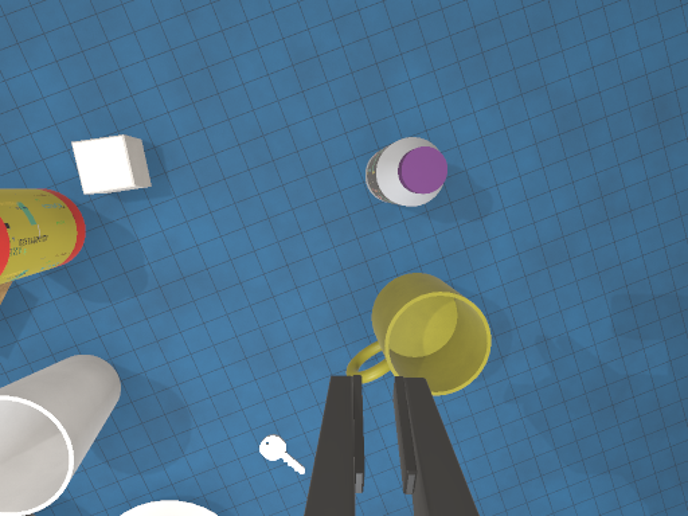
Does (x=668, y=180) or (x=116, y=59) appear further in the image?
(x=668, y=180)

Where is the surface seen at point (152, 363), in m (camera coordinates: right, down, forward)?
(-0.177, 0.097, 0.426)

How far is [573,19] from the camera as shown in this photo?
15.92 inches

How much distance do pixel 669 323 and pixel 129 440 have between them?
535mm

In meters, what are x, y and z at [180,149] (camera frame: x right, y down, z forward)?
(-0.141, -0.094, 0.399)

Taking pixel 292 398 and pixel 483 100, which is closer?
pixel 483 100

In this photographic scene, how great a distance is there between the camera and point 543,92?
16.22 inches

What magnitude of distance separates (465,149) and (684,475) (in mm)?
413

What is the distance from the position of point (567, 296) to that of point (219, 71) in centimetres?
37.9

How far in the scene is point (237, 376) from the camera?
43.3 cm

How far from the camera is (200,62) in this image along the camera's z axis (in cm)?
38.9

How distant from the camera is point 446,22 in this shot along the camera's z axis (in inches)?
15.65

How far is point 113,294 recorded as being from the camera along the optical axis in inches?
16.29

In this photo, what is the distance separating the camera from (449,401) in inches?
17.76

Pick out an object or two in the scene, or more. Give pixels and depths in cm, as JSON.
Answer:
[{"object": "cup", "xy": [38, 441], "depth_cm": 38.3}, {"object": "key", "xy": [278, 452], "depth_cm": 44.3}, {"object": "bottle", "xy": [411, 171], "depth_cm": 29.4}, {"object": "cube", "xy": [112, 164], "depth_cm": 35.8}, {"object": "mug", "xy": [426, 335], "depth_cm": 43.5}]

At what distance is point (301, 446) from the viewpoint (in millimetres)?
448

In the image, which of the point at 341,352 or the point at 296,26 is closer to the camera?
the point at 296,26

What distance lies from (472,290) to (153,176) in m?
0.306
